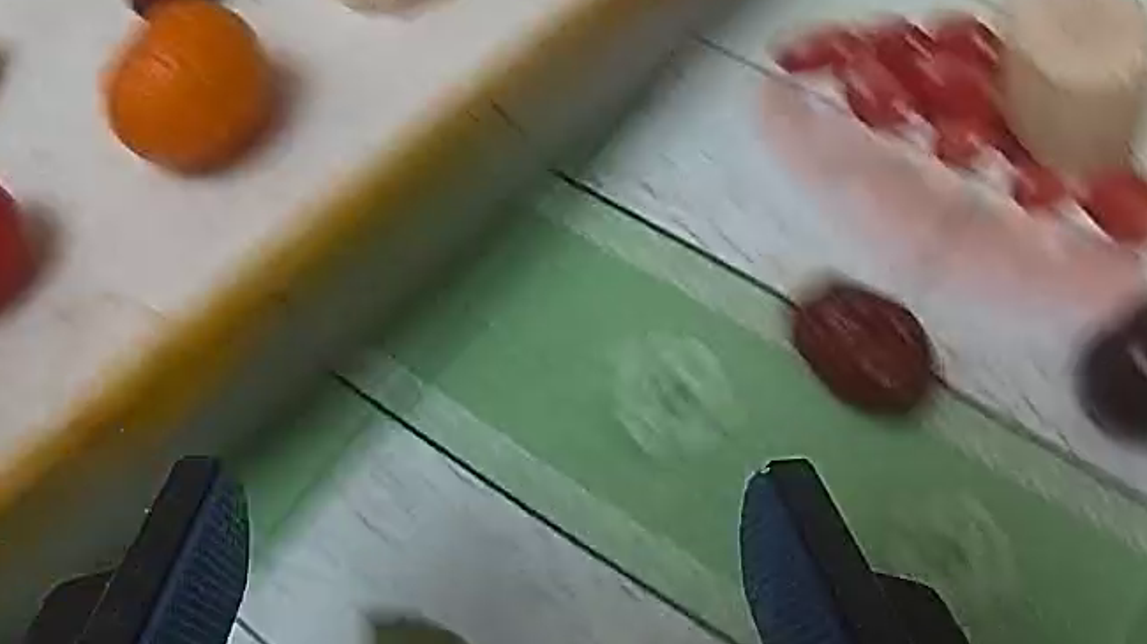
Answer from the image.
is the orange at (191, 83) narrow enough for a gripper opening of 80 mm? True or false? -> true
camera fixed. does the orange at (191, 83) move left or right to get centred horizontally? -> right
